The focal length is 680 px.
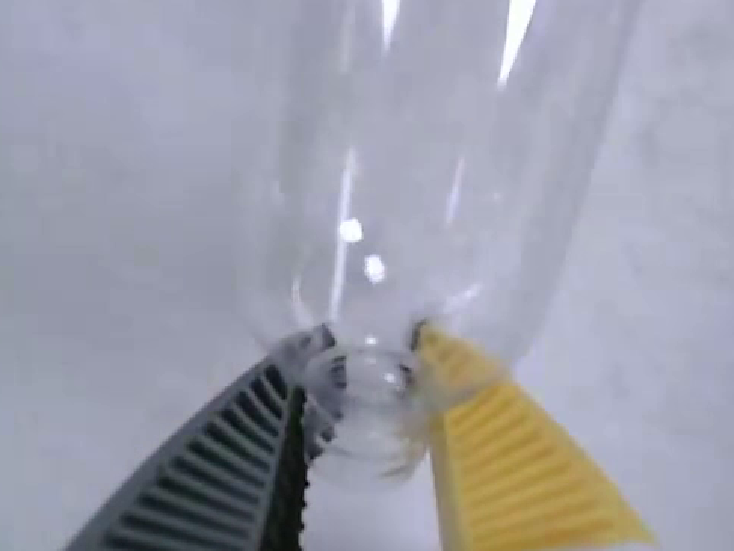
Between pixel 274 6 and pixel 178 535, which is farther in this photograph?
pixel 274 6

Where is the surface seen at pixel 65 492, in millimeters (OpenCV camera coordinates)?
(-80, 58, 189)

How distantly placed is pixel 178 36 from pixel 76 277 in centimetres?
6.2

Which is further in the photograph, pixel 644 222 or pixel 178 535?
pixel 644 222

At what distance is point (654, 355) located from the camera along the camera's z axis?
0.159 meters

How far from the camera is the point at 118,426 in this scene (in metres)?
0.180

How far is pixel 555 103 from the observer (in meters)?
0.141

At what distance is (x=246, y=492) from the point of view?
0.309 ft

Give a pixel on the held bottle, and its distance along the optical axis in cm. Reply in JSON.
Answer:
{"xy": [431, 106], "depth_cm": 14.2}

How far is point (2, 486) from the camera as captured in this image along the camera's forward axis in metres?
0.189

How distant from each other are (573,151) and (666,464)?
0.277 ft

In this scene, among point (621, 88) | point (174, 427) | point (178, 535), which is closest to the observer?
point (178, 535)

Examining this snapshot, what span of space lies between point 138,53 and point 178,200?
32 millimetres

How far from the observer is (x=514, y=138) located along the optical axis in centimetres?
14.3

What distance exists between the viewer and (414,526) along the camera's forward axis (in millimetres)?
184

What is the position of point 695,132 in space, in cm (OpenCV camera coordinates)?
(6.8, -3.0, 13.8)

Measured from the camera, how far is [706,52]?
0.428 ft

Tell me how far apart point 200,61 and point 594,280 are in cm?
9.8
